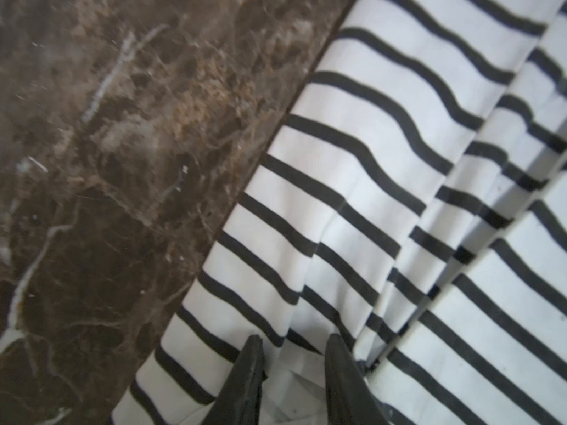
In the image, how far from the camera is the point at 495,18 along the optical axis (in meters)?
0.084

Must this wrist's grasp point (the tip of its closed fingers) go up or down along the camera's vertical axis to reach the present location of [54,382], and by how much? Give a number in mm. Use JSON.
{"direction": "down", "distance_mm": 29}

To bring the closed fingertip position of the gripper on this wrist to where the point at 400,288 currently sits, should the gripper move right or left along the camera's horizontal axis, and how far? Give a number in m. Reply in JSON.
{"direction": "right", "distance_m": 0.042}

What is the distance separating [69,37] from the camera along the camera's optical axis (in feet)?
0.413

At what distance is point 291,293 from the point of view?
3.67 inches

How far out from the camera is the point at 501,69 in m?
0.084

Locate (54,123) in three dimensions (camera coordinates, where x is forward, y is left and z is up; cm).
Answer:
(12.6, 11.6, 4.2)

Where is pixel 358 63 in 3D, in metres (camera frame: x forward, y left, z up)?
(0.089, -0.028, 0.052)

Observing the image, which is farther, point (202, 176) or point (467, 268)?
point (202, 176)

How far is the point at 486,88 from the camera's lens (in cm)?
8.4

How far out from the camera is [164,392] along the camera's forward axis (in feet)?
0.347

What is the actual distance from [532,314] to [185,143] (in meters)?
0.154

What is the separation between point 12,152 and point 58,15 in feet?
0.230

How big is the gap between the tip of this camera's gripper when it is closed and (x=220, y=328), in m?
0.031

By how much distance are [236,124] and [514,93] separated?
4.31 inches

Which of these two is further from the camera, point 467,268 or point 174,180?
point 174,180

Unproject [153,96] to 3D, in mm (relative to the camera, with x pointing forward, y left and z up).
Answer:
(118, 63, 52)

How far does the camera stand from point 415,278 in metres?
0.090

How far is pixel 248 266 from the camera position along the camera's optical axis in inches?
3.89

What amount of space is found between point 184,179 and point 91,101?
0.062 meters

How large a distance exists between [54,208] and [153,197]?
54 mm

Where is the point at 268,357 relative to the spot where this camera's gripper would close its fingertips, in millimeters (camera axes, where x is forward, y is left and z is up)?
(1, 9, -3)

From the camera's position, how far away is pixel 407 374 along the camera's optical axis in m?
0.087

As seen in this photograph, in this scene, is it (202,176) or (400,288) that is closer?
(400,288)

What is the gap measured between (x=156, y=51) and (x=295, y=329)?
0.137 metres
